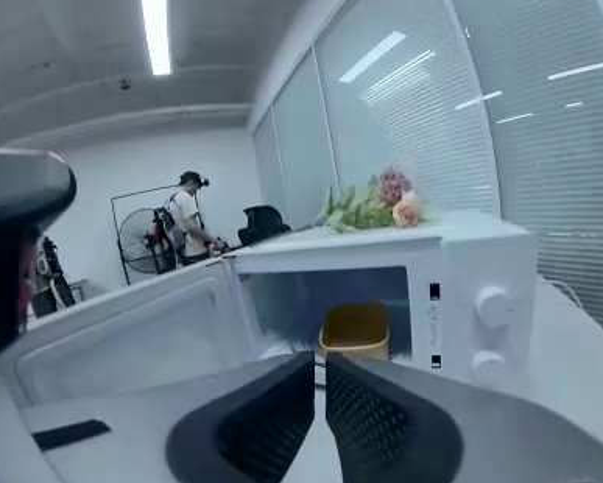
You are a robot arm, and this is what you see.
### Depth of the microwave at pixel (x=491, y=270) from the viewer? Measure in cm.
The depth is 20.1 cm.

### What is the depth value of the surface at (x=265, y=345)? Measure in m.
Maybe 0.479 m.

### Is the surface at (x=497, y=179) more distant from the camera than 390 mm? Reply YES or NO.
YES

